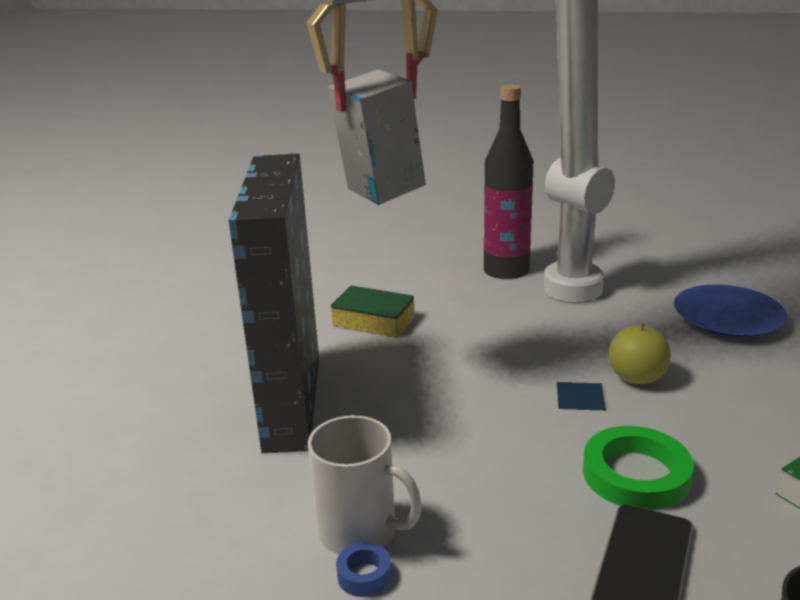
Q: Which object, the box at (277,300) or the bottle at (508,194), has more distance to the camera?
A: bottle
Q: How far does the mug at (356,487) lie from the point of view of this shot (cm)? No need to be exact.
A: 79
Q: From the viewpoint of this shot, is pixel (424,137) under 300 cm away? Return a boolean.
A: true
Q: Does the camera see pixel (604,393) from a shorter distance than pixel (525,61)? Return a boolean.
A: true
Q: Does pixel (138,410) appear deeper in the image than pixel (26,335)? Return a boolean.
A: false
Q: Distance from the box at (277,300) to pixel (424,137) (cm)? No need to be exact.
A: 126
